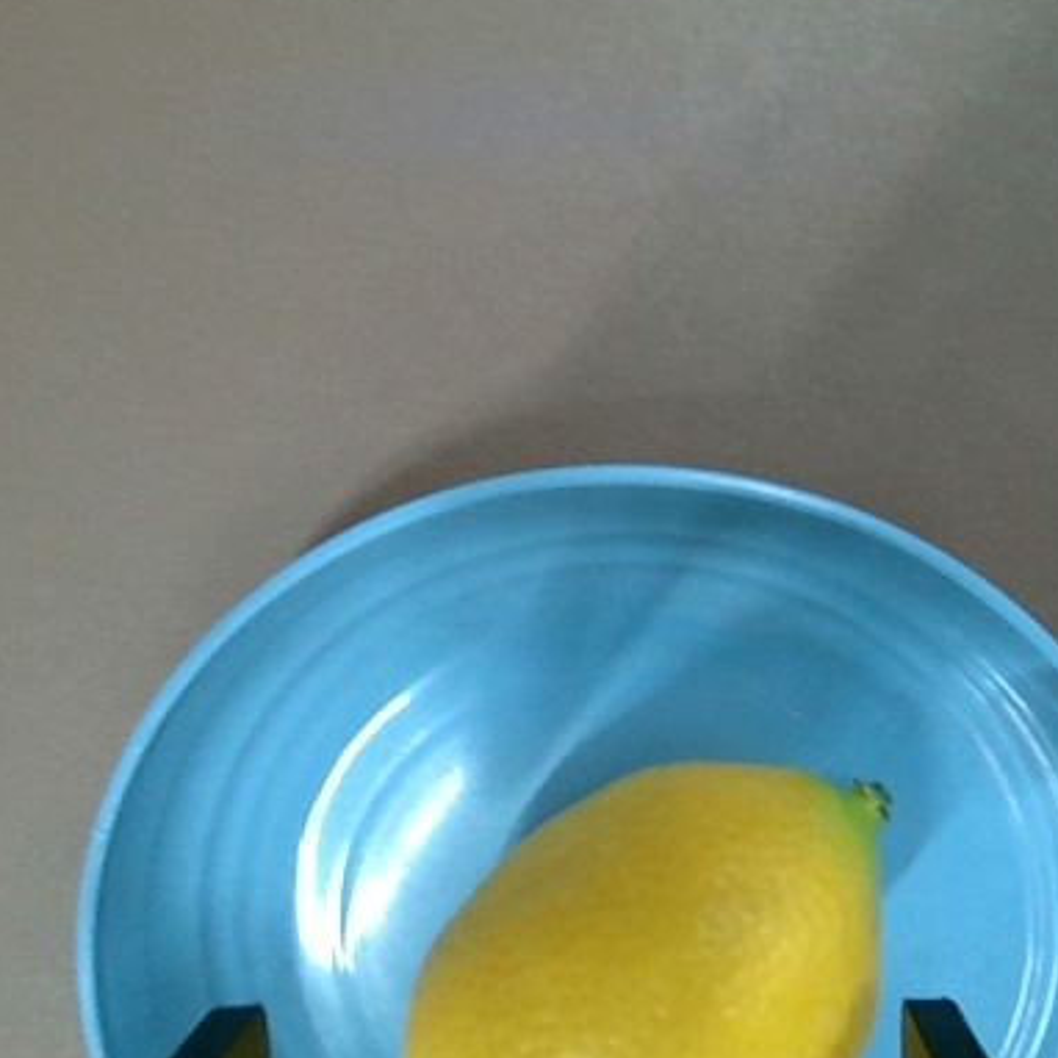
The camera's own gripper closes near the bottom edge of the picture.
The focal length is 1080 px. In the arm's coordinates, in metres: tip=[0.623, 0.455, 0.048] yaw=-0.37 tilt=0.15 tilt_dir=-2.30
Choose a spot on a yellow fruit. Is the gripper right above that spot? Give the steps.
Yellow fruit: at (643, 1009)
Spot straight below the gripper: (590, 1017)
Offset right in the image ≈ 0.009 m
Offset up in the image ≈ 0.009 m
Image right, in the arm's axes = (cos(yaw), sin(yaw)) = (cos(-0.37), sin(-0.37)) = (0.932, -0.362)
Image up, in the arm's axes = (-sin(yaw), cos(yaw)) = (0.362, 0.932)
Move = offset right × image right + offset up × image up = 0.009 × (0.932, -0.362) + 0.009 × (0.362, 0.932) = (0.012, 0.005) m
Target = tip + move = (0.623, 0.455) + (0.012, 0.005) = (0.635, 0.460) m
Distance to move = √(0.012² + 0.005²) = 0.013 m
Lined up (within 0.02 m)? 0.013 < 0.02, so yes
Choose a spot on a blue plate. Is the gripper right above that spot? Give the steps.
Blue plate: at (508, 643)
Spot straight below the gripper: (590, 1017)
Offset right in the image ≈ -0.016 m
Offset up in the image ≈ 0.050 m
Image right, in the arm's axes = (cos(yaw), sin(yaw)) = (cos(-0.37), sin(-0.37)) = (0.932, -0.362)
Image up, in the arm's axes = (-sin(yaw), cos(yaw)) = (0.362, 0.932)
Move = offset right × image right + offset up × image up = -0.016 × (0.932, -0.362) + 0.050 × (0.362, 0.932) = (0.003, 0.052) m
Target = tip + move = (0.623, 0.455) + (0.003, 0.052) = (0.626, 0.507) m
Distance to move = √(0.003² + 0.052²) = 0.052 m
Lined up (within 0.02 m)? 0.052 ≥ 0.02, so no
